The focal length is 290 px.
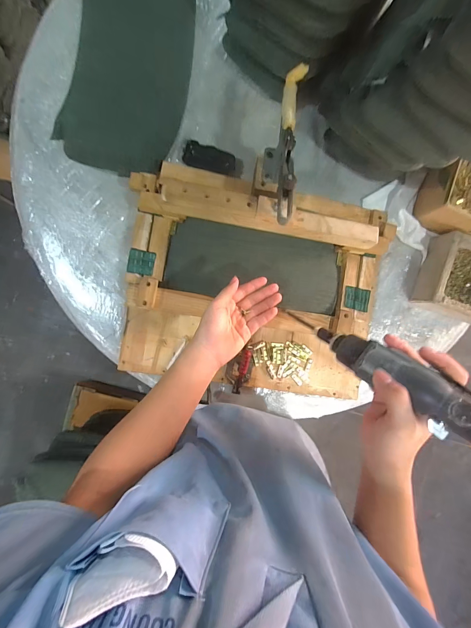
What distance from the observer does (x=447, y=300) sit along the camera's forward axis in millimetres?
631

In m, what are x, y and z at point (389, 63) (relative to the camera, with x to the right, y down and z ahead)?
(0.239, -0.388, 0.450)

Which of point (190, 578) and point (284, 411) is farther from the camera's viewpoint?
point (284, 411)

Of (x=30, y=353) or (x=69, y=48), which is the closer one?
(x=69, y=48)

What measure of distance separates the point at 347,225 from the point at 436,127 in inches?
7.51

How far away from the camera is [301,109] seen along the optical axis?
626 millimetres

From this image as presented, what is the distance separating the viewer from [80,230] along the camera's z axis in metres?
0.62

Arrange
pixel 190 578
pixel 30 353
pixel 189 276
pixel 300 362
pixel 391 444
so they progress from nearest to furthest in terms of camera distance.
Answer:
pixel 190 578
pixel 391 444
pixel 189 276
pixel 300 362
pixel 30 353

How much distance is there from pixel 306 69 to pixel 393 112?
0.16 metres

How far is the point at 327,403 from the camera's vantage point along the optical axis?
0.69 meters

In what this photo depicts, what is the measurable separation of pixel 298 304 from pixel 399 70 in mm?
407

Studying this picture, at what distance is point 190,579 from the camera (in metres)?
0.18

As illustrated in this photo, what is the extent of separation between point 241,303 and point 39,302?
126.3 centimetres

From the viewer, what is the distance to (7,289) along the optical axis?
1.34 m

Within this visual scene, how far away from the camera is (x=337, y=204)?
2.040 ft

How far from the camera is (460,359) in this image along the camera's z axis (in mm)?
1709

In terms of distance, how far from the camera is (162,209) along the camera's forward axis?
0.55m

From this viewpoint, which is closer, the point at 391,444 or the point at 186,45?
the point at 391,444

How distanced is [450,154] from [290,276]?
1.084ft

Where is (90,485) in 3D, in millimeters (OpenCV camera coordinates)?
(-167, 197, 334)

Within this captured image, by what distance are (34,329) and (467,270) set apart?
165.4 cm

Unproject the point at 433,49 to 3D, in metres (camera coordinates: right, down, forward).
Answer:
(0.252, -0.337, 0.370)

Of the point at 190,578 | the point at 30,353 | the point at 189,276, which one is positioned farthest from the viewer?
the point at 30,353
